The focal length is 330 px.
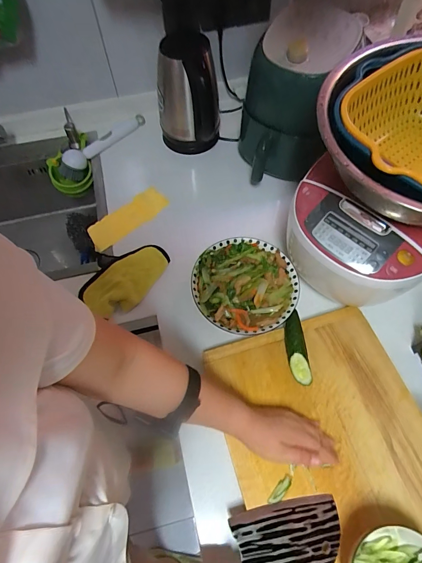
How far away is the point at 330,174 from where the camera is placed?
1.655ft

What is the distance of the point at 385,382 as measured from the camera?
21.92 inches

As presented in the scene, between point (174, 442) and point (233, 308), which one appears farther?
point (174, 442)

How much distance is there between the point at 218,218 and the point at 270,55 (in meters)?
0.359

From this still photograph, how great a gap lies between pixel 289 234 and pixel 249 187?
0.239m

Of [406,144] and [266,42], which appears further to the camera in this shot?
[266,42]

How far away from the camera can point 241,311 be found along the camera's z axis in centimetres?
57.7

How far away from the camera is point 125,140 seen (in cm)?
91.9

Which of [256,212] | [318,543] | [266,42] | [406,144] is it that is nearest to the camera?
[318,543]

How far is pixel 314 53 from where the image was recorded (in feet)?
1.942

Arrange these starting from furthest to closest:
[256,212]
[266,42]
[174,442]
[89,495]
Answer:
[174,442] → [256,212] → [266,42] → [89,495]

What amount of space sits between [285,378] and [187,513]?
2.967 feet

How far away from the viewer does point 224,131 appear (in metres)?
0.946

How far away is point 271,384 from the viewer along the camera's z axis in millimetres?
558

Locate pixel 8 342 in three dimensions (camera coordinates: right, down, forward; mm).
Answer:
(-141, 42, 230)

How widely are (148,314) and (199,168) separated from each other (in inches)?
17.75

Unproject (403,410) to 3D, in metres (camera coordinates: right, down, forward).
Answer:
(0.315, 0.210, 0.537)

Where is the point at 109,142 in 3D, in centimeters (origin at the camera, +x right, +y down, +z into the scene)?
(-27.6, -37.6, 89.1)

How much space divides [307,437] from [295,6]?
0.736 meters

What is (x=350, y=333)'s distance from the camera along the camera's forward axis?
1.949ft

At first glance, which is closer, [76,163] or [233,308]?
[233,308]

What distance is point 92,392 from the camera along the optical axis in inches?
15.30

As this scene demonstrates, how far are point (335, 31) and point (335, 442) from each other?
0.721m
